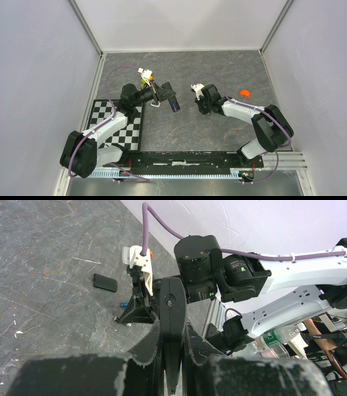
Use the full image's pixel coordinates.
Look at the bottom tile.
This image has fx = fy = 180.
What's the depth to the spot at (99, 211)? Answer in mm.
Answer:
567 mm.
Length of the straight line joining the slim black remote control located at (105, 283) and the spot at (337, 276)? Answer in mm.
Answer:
477 mm.
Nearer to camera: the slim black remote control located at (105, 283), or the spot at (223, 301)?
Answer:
The spot at (223, 301).
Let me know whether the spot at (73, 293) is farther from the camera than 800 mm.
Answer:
No.
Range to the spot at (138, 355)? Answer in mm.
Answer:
74 mm.
